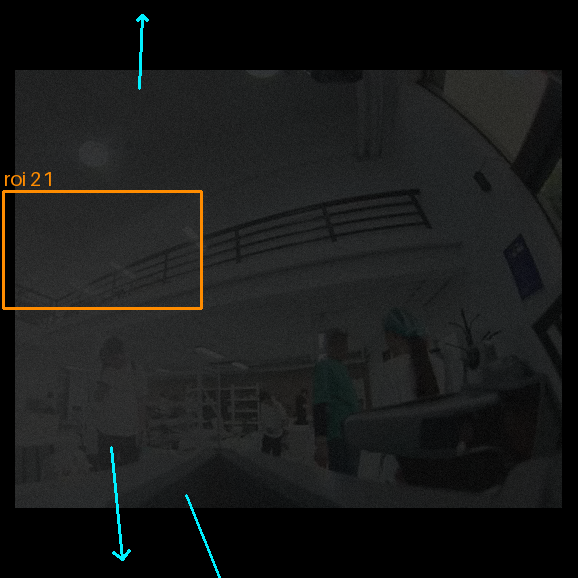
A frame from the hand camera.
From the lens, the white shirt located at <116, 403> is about 1.30 m away.
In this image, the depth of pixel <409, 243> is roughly 2.54 m.
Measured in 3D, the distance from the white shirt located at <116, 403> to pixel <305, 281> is 2.32 m.
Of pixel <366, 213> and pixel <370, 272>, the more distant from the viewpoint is pixel <366, 213>.
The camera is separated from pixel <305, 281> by 2.59 m.
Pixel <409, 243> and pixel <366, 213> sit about 0.87 m from each other.
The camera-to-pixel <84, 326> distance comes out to 2.82 m.
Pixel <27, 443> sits 0.65 m from the camera.
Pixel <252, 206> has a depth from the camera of 3.70 m.
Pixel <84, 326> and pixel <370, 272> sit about 4.62 m from each other.
